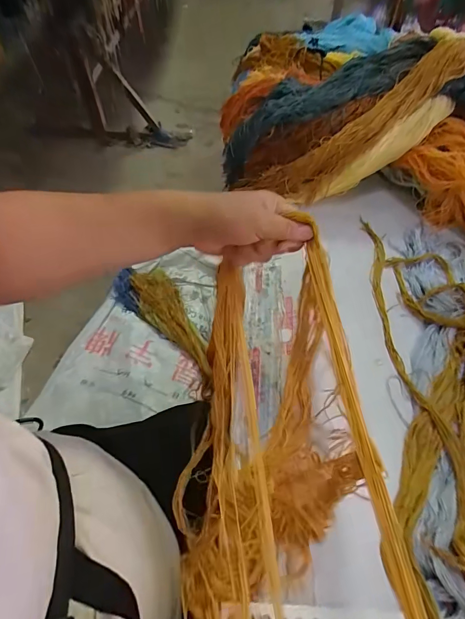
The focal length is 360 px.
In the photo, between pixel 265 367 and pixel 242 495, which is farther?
pixel 265 367

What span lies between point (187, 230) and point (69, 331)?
89.9 cm

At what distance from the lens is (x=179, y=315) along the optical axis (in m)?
1.10

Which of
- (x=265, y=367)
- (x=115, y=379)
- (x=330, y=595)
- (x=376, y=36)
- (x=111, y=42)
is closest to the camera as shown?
(x=330, y=595)

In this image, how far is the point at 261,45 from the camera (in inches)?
27.45

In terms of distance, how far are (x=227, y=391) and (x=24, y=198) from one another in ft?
0.89

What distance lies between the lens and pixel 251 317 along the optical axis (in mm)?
450

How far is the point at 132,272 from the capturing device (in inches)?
46.12

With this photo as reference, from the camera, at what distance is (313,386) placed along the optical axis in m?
0.40

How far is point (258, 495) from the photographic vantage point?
34.4cm

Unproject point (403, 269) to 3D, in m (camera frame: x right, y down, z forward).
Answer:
(0.237, -0.057, 0.481)

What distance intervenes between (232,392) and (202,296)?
2.544ft

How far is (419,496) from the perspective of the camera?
1.144 ft

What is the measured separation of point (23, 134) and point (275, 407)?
1.59m

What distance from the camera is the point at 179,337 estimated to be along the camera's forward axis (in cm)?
107.1

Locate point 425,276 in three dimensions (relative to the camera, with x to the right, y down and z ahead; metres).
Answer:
(0.264, -0.046, 0.471)

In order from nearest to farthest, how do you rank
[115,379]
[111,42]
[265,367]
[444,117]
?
[265,367], [444,117], [115,379], [111,42]

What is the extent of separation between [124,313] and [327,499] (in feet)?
3.05

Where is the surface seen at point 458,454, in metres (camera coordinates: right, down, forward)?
(0.225, 0.143, 0.356)

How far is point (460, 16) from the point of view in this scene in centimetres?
117.4

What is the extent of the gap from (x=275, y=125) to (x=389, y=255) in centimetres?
25.2

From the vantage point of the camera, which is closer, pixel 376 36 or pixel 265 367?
pixel 265 367

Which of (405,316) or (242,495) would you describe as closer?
(242,495)
